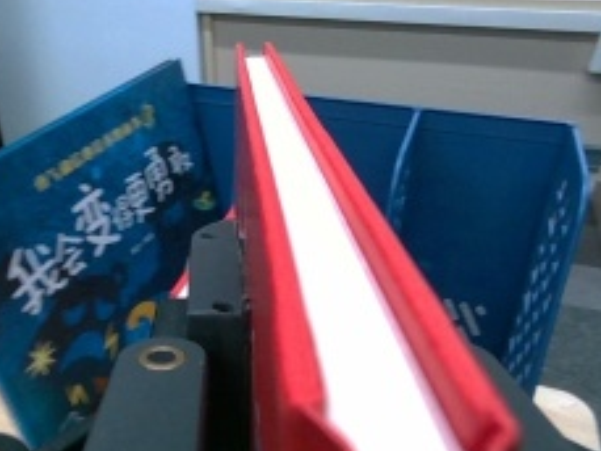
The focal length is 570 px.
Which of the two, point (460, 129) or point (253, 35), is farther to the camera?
point (253, 35)

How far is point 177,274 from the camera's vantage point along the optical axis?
0.38 metres

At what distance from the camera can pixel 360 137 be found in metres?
0.37

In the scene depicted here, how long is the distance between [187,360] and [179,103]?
32.4cm

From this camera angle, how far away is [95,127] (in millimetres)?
301

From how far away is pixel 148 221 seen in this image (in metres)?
0.35

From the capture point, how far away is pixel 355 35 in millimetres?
1417

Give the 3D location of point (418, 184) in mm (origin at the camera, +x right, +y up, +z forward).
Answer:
(74, 26, 377)

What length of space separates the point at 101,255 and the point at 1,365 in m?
0.08

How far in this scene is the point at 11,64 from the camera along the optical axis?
1.69 metres

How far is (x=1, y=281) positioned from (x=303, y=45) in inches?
51.71

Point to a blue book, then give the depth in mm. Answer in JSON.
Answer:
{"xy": [61, 258], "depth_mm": 280}

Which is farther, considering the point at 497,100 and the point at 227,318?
the point at 497,100

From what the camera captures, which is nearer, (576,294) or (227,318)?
(227,318)

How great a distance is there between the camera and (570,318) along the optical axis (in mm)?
1564

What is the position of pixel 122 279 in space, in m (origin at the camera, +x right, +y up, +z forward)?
(-0.106, -0.032, 0.326)

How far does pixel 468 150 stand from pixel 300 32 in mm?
1177

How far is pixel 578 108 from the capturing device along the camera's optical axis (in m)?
1.39
